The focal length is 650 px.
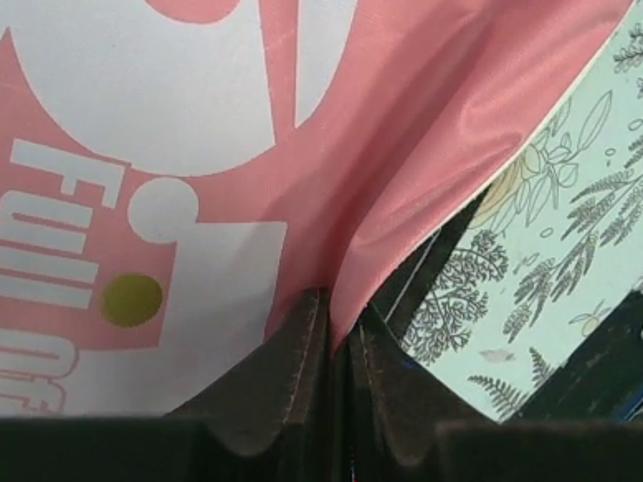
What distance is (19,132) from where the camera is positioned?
13.1 centimetres

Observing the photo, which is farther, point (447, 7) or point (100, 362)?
point (100, 362)

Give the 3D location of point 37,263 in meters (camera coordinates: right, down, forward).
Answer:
(-0.062, 0.005, 0.143)

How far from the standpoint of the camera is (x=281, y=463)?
6.8cm

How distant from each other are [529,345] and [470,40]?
0.14m

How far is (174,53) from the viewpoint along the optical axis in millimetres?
135

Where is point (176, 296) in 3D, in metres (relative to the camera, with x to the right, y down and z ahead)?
(-0.035, 0.013, 0.157)

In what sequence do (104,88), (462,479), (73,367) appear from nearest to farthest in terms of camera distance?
(462,479) < (104,88) < (73,367)

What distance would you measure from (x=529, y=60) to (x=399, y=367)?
69mm

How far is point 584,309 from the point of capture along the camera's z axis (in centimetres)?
24.4

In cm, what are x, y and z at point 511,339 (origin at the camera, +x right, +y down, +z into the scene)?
(6.8, 3.5, 23.1)

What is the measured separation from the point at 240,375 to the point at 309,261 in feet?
0.21

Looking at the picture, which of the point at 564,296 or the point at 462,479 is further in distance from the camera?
the point at 564,296

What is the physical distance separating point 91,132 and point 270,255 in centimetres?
5.0

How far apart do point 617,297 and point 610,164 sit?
0.06 m

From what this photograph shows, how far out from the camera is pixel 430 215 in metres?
0.12

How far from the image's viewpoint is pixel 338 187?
0.15 m

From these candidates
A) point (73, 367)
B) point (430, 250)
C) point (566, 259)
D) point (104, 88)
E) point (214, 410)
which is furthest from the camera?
point (566, 259)

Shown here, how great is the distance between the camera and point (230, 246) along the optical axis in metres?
0.16

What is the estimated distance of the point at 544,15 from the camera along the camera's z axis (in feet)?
0.42

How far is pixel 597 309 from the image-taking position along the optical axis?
24.7 centimetres

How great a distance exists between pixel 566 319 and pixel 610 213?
0.04m

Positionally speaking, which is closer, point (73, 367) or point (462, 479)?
point (462, 479)
